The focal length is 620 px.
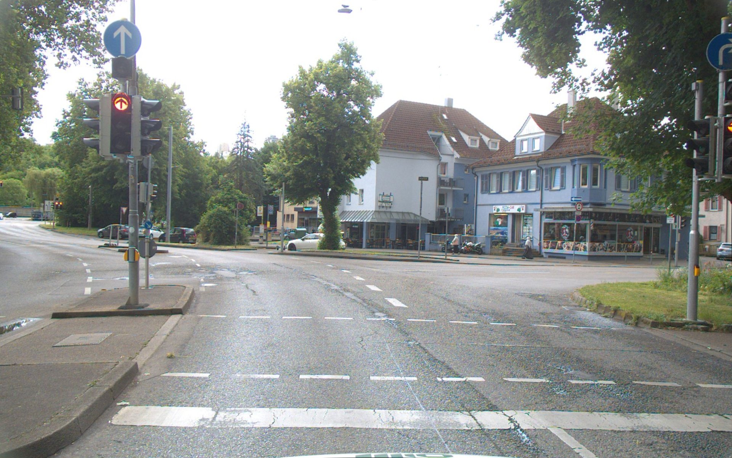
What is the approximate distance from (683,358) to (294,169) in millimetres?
30986

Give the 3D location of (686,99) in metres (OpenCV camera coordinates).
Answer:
(6.46, -2.46, 12.63)

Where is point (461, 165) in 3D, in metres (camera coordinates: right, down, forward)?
(8.93, -5.64, 61.13)

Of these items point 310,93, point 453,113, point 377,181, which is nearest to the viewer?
point 310,93

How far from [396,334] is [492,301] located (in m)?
5.54

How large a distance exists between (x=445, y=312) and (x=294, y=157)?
82.3 feet

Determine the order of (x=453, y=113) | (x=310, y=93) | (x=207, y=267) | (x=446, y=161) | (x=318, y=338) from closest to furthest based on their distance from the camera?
(x=318, y=338)
(x=207, y=267)
(x=310, y=93)
(x=446, y=161)
(x=453, y=113)

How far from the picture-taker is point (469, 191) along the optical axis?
61.6 meters

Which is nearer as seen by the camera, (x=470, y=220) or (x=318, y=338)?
(x=318, y=338)

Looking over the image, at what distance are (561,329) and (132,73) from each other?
780 centimetres

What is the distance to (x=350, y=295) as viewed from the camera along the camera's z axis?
45.8 feet

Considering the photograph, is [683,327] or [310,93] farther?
[310,93]

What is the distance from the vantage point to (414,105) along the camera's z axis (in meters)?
64.2

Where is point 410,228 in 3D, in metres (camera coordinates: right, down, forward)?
(4.17, 0.31, 66.36)

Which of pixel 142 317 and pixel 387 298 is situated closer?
pixel 142 317

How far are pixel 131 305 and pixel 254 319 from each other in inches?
85.4

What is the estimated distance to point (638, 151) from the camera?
1446cm

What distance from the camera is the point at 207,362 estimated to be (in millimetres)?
6797

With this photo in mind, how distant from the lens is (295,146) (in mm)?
35465

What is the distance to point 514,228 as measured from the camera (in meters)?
50.8

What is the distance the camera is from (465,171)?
61628mm

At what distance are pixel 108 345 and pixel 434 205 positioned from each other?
51833mm

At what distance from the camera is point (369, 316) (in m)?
10.6
